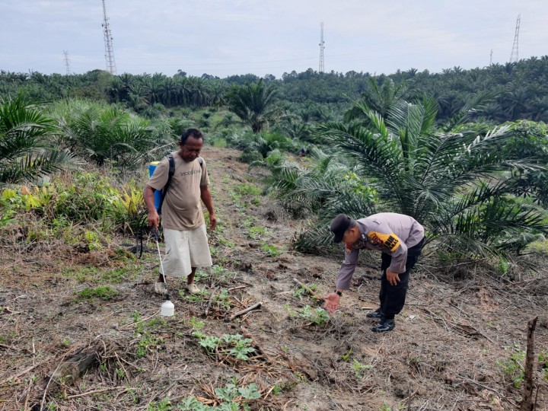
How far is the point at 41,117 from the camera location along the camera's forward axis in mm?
6852

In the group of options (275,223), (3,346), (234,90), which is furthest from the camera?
(234,90)

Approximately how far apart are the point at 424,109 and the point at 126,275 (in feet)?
16.9

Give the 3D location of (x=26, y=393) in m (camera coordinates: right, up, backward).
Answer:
(-1.63, -1.24, -2.88)

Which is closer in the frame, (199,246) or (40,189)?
(199,246)

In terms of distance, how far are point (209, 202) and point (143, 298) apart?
120 centimetres

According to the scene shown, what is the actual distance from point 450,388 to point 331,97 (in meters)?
59.0

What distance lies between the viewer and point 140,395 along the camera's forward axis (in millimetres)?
3004

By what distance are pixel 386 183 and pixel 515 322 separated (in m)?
2.58

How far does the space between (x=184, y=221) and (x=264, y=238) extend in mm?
3471

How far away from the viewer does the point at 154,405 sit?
2900 mm

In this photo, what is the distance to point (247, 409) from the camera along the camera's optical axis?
9.62 ft

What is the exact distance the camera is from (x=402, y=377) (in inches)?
143

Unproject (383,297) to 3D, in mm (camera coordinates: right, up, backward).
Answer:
(1131, -943, -4504)

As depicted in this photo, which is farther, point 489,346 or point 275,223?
point 275,223

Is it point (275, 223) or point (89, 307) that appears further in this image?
point (275, 223)

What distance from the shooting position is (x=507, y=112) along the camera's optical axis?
1802 inches

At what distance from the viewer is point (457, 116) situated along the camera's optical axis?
6805 millimetres

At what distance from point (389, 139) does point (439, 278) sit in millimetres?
2287

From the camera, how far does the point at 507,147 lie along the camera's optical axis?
639 centimetres

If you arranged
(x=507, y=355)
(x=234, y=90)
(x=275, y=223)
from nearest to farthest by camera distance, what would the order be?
(x=507, y=355)
(x=275, y=223)
(x=234, y=90)

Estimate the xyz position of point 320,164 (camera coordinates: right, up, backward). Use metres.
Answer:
(1.06, 0.92, -9.91)

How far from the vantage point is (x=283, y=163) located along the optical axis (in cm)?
1177
